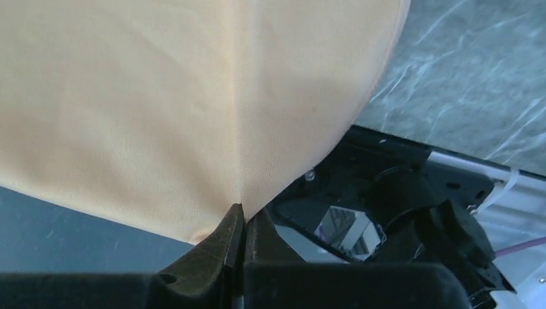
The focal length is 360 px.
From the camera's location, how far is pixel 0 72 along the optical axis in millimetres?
229

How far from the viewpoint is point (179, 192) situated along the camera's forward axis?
0.227 meters

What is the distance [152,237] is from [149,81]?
19.7 cm

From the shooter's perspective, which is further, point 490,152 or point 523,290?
point 523,290

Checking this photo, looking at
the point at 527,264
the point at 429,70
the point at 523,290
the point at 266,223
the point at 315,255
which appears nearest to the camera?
the point at 266,223

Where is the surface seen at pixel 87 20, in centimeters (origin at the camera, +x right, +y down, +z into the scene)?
(-12.0, -8.6, 22.9)

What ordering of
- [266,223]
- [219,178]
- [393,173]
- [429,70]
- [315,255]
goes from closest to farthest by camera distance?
[266,223], [219,178], [429,70], [393,173], [315,255]

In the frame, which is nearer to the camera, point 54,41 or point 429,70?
point 54,41

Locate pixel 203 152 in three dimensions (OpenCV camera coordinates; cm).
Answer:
(-4.4, -0.1, 22.6)

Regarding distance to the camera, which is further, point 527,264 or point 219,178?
point 527,264

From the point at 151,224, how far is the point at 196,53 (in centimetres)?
11.4

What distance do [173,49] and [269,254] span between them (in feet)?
0.592

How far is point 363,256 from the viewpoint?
1.326ft

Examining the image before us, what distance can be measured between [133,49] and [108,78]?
0.025 metres

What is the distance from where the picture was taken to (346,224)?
383mm

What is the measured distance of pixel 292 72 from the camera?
21.6 cm

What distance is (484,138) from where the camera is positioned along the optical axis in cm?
33.8

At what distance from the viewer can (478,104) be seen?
31.8 cm

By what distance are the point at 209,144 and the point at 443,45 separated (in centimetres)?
19.9

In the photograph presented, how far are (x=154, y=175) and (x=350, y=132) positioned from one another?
175 millimetres

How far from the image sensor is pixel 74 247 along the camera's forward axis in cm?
36.7

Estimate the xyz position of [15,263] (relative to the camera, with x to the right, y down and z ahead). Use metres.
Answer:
(-0.278, 0.117, 0.373)

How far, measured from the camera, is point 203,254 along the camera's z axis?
0.088m
